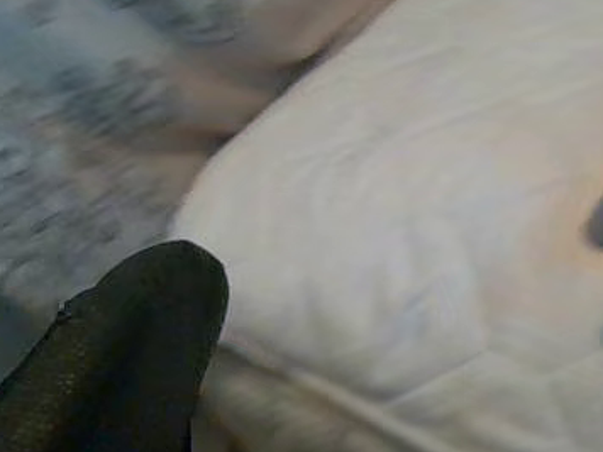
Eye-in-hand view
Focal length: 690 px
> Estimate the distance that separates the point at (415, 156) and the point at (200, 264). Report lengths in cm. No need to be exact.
43 centimeters
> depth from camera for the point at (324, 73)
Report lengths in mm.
697 millimeters
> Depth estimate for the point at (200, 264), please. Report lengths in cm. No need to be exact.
10 centimeters
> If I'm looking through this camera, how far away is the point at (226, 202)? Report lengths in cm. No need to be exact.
58 centimeters
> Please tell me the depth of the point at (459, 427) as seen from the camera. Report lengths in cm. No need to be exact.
38 centimeters
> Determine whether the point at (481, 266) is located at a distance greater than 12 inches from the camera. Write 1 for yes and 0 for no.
1
